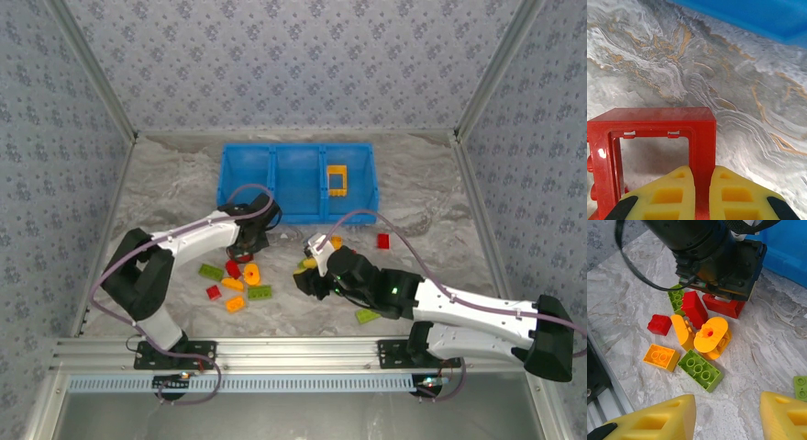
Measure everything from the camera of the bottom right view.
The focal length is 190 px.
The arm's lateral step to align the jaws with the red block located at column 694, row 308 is 45 millimetres left.
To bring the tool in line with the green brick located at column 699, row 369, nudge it left.
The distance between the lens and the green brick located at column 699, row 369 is 282 millimetres.
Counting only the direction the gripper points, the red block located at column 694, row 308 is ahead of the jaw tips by 199 millimetres.
